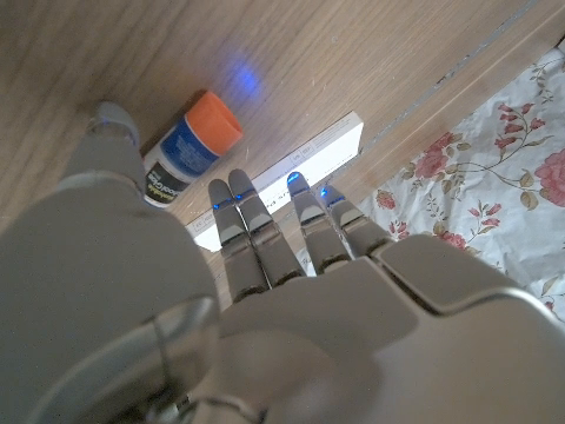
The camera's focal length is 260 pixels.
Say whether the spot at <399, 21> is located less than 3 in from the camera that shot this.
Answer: No
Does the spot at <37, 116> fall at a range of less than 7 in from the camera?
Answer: Yes
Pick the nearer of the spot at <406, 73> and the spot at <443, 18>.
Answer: The spot at <443, 18>
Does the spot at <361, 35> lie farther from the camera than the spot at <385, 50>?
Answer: No
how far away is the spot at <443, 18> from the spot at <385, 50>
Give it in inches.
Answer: ~2.2 in
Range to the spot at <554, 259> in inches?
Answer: ~16.1 in
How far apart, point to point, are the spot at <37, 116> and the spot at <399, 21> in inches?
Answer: ~8.3 in
